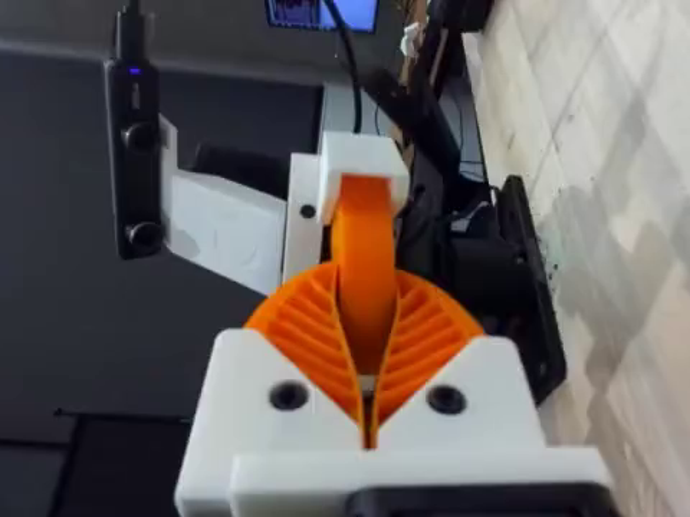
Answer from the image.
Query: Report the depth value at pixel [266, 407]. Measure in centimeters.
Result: ~13.4 centimetres
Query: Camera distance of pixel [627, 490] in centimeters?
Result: ~28.7 centimetres
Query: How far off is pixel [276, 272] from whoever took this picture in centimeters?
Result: ~30.1 centimetres
